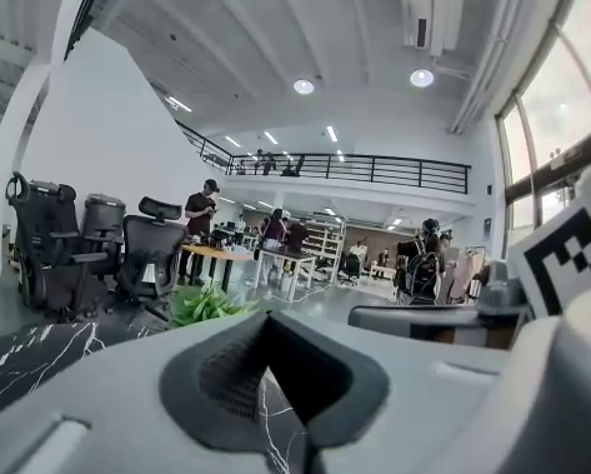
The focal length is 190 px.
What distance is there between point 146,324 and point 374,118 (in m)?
6.790

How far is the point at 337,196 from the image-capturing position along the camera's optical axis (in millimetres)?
5254

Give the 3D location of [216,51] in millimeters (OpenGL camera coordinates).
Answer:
(-2088, 5297, -3626)

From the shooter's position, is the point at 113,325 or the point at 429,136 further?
the point at 429,136

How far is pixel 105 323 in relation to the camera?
105.0 centimetres

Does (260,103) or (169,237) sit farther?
(260,103)

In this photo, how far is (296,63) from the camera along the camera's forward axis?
4092 millimetres

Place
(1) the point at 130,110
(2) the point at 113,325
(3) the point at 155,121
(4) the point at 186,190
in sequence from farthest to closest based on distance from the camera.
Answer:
(4) the point at 186,190
(3) the point at 155,121
(1) the point at 130,110
(2) the point at 113,325

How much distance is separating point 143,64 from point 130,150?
16.268 ft

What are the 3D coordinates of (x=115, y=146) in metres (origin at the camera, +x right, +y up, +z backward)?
(-2.810, 1.395, -1.973)

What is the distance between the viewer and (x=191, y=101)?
563.4 cm

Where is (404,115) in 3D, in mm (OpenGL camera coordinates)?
(3358, 3507, -4678)

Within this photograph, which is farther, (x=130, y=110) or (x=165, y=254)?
(x=130, y=110)

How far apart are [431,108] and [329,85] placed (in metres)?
3.148

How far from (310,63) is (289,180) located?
3.518 metres

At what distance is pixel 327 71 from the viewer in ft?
13.911

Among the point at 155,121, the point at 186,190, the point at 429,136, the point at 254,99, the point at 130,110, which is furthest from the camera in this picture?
the point at 254,99

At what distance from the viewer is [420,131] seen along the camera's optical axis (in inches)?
186.15

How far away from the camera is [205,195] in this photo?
2.537 m

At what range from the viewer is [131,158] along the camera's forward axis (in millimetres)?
2277

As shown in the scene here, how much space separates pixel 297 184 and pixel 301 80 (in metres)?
2.880

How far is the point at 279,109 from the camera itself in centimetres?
574.0

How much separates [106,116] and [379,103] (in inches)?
260.11
